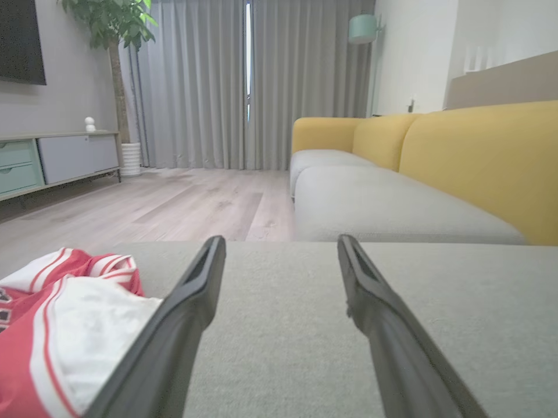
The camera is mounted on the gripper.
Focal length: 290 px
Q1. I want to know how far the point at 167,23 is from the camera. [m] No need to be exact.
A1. 3.44 m

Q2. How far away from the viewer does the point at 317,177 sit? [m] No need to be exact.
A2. 1.32 m

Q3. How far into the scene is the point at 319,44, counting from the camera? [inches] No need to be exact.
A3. 137 in

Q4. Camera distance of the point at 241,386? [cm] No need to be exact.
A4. 22 cm

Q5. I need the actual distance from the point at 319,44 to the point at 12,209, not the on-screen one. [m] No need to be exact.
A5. 3.44 m

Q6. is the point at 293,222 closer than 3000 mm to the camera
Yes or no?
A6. yes

